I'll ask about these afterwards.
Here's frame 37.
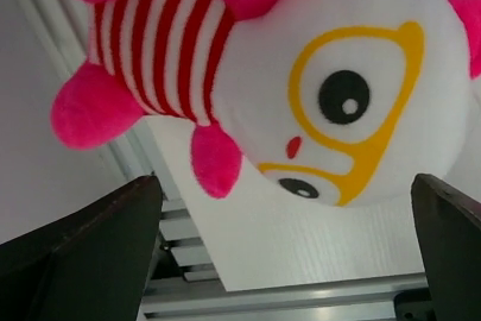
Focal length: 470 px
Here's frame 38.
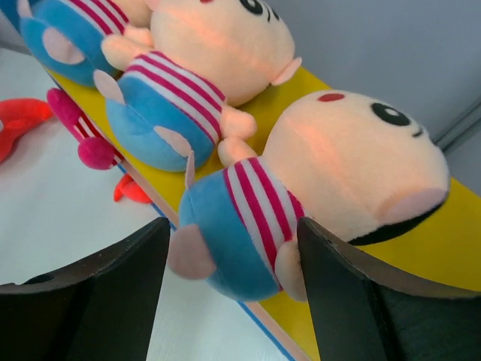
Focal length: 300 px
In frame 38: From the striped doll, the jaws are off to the right as seen in the photo.
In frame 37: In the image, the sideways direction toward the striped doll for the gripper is right.
